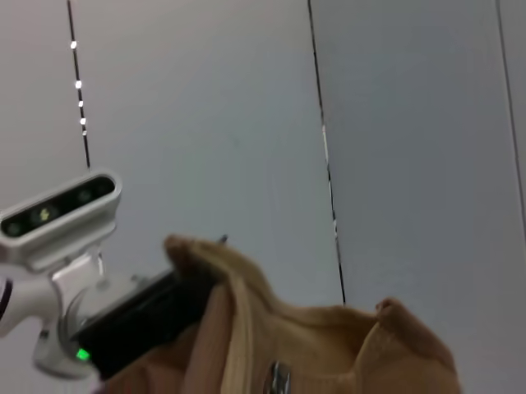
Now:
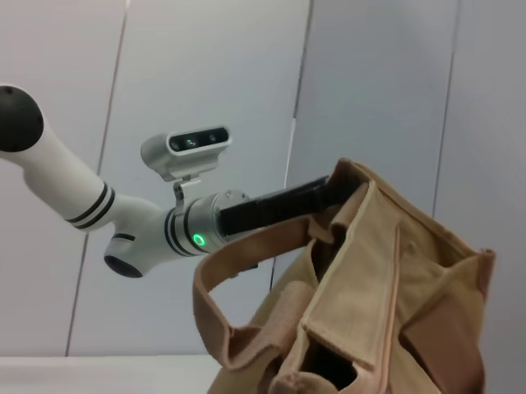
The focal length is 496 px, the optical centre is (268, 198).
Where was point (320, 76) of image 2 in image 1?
[335, 17]
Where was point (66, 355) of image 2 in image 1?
out of view
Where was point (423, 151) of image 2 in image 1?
[485, 81]
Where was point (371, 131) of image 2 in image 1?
[411, 71]
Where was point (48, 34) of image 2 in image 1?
out of view
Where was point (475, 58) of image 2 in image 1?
out of view
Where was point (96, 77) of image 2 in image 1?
[61, 108]
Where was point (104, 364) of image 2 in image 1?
out of view
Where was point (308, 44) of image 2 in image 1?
out of view
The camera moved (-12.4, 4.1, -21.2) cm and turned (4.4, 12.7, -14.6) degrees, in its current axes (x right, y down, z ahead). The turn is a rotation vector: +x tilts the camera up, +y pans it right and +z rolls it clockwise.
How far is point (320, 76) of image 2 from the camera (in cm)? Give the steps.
In image 1: (335, 17)
Lens distortion: small
Without the rotation = (335, 17) rotated by (-4.4, -12.7, 14.6) degrees = (263, 69)
Shift in x = 263 - 320 = -57 px
Pixels from centre = 263 - 268 = -5 px
Depth = (focal length × move right - pixels from centre × move ahead) / shift = (496 × (-12.4) - (-5) × (-21.2)) / (-57) = (-6150.4 - 106) / (-57) = -6256.4 / (-57) = 109.8 cm
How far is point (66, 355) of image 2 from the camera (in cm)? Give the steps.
In image 1: out of view, so can't triangulate
Depth by eye ≈ 86.4 cm
